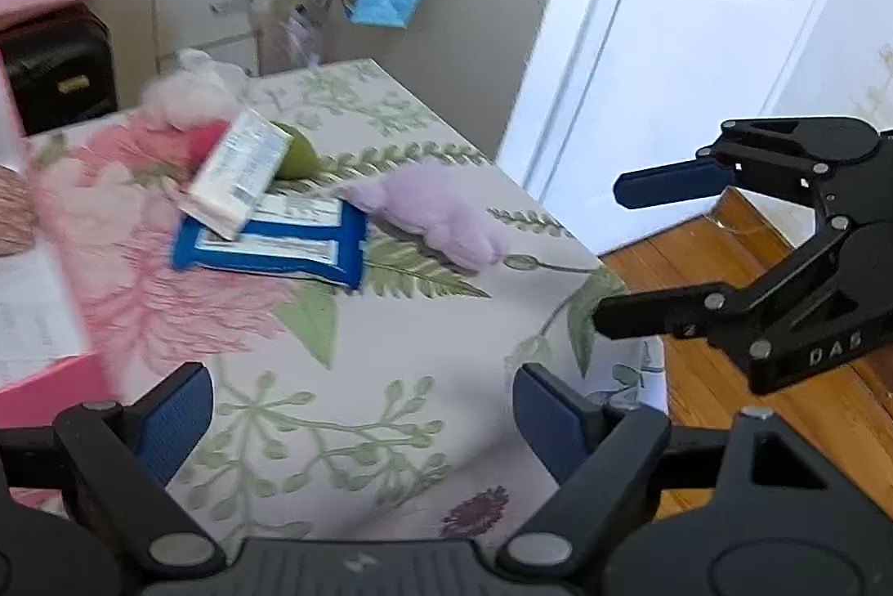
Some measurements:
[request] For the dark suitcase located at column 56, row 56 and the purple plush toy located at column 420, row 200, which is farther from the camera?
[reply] The dark suitcase.
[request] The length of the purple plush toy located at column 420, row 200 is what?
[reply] 10.2 cm.
